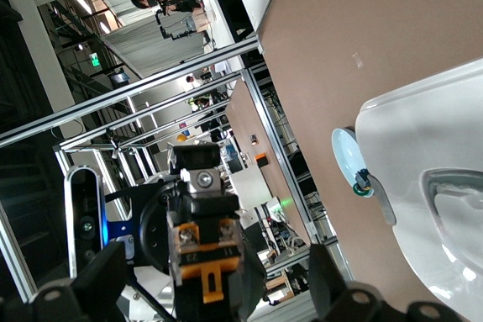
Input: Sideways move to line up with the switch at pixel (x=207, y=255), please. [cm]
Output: Left 0.6 cm.
